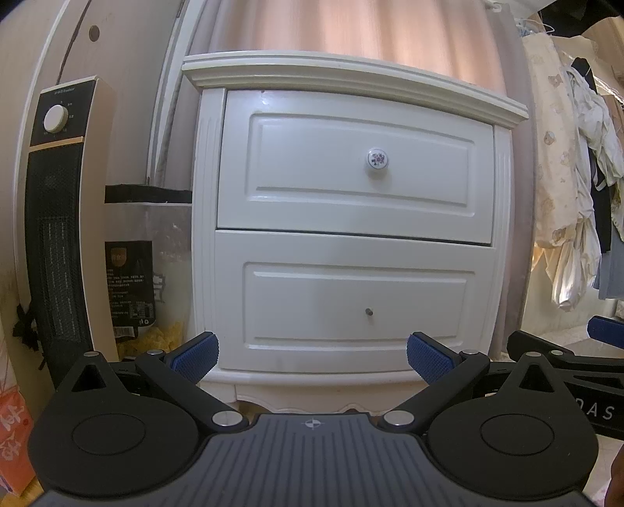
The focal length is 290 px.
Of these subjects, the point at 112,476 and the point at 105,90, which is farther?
the point at 105,90

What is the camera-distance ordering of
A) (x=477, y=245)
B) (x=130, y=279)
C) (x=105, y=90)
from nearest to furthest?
(x=105, y=90), (x=477, y=245), (x=130, y=279)

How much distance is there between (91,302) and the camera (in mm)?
314

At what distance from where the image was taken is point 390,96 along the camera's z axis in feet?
1.117

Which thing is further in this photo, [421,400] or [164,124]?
[164,124]

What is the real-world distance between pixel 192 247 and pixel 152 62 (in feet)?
2.623

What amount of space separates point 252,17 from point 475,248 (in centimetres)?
102.3

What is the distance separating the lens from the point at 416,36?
2.498 ft

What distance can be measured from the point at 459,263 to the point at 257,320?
11.49 inches

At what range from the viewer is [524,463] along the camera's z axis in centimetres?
3.6

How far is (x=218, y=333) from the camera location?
37.4 centimetres

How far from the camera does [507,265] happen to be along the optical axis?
2.793 feet

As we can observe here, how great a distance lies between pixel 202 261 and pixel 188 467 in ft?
1.139

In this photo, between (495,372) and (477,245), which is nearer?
(495,372)

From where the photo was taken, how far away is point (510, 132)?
2.570 ft

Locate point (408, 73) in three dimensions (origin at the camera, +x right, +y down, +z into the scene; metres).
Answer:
(0.127, -0.255, 0.312)

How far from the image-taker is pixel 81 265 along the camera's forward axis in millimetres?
289

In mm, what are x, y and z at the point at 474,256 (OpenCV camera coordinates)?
(236, -12, 380)

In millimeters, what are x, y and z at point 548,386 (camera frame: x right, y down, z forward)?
(73, 37, 62)

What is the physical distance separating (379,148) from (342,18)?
79.3 centimetres

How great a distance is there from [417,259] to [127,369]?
36.0 cm

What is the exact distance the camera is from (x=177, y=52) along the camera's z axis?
72.1 cm

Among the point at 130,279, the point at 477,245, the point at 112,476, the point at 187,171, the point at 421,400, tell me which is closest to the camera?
the point at 112,476
